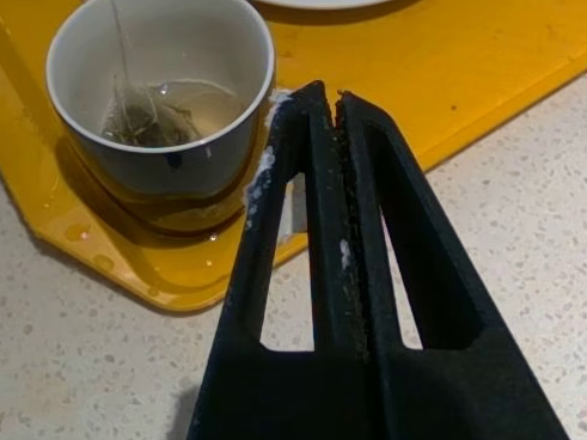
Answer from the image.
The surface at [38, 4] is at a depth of 43.8 centimetres.
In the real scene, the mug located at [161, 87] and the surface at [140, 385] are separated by 13.4 centimetres, point to point.
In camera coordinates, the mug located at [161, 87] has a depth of 35.8 centimetres.
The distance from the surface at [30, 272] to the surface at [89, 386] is 6.4 centimetres.
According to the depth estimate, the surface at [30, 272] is 36.4 centimetres from the camera.
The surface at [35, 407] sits 33.5 centimetres from the camera.
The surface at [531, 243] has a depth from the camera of 37.5 centimetres.
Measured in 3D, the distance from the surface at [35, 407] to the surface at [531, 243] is 23.6 centimetres.
